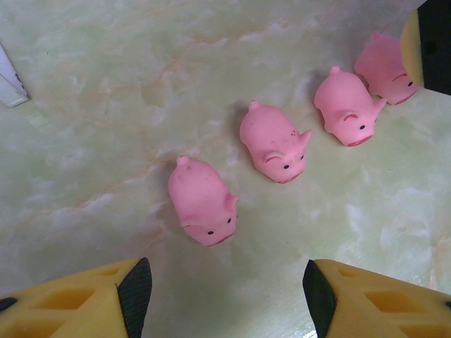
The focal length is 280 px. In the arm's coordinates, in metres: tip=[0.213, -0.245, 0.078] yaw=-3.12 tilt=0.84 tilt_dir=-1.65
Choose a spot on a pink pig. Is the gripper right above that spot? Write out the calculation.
Pink pig: pixel (204, 202)
Spot straight below the gripper: (215, 258)
Offset right in the image ≈ -0.008 m
Offset up in the image ≈ 0.026 m
Image right, in the arm's axes = (cos(yaw), sin(yaw)) = (cos(-3.12), sin(-3.12)) = (-1.000, -0.022)
Image up, in the arm's axes = (-sin(yaw), cos(yaw)) = (0.022, -1.000)
Move = offset right · image right + offset up · image up = -0.008 · (-1.000, -0.022) + 0.026 · (0.022, -1.000) = (0.009, -0.026) m
New position = tip + move = (0.213, -0.245) + (0.009, -0.026) = (0.222, -0.271) m
Distance to move = √(0.009² + (-0.026)²) = 0.028 m
Lined up (within 0.02 m)? 0.028 ≥ 0.02, so no
